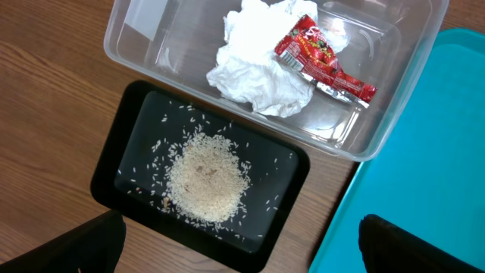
In its own frame, the gripper should go toward the red wrapper by 7.7 cm right and 3.5 cm up.
The forward distance from the fingertips along the tool axis to the red wrapper is 25.9 cm.
